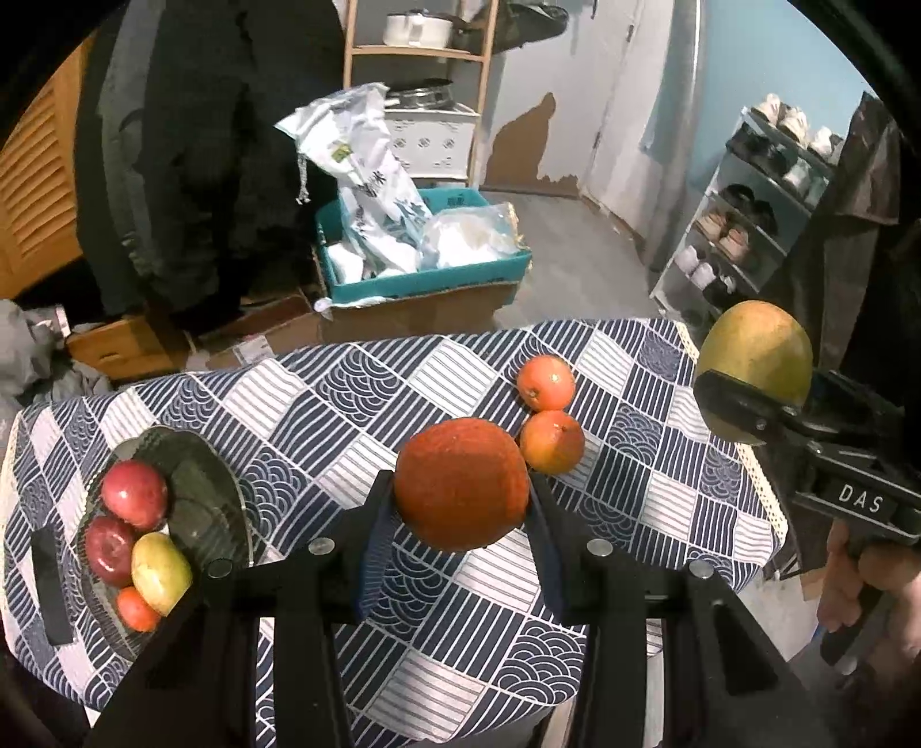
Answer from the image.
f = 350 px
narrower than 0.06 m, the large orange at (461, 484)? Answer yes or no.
yes

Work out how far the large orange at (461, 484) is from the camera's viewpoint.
9.5 cm

